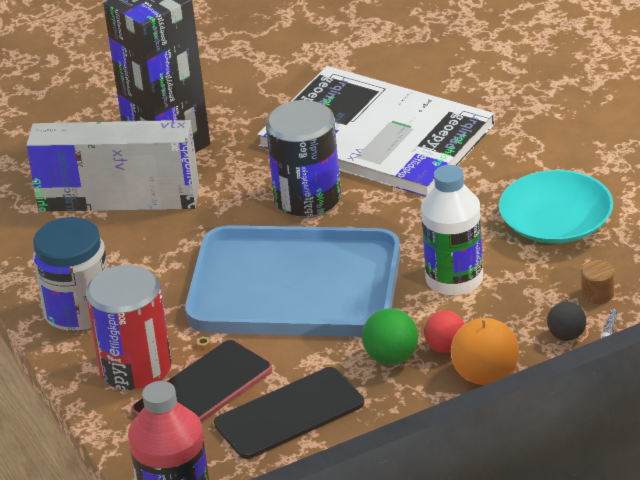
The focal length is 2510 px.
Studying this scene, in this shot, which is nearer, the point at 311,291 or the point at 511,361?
the point at 511,361

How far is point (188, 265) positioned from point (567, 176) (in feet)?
1.381

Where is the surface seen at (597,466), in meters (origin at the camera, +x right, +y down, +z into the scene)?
(0.234, 0.191, 2.110)

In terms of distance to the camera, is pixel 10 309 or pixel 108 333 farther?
pixel 10 309

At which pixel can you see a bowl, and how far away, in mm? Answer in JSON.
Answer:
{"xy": [556, 206], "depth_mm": 2701}

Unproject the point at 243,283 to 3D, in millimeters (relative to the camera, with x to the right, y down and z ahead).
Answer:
(-81, 46, 2640)

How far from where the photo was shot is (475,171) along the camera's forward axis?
9.083 ft

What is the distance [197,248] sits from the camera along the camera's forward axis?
2698mm

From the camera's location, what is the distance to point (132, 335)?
247.4 centimetres

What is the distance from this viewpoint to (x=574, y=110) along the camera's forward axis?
2.845 metres

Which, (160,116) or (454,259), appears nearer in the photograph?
(454,259)

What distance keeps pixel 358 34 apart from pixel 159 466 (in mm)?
863

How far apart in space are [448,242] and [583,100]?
38.0cm

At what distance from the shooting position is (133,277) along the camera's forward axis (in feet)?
8.169

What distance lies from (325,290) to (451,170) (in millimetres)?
192

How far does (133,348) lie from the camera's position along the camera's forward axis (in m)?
2.484

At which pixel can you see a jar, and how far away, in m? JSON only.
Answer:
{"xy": [67, 269], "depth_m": 2.549}

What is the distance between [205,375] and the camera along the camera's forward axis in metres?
2.520

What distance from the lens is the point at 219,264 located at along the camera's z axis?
8.754 feet
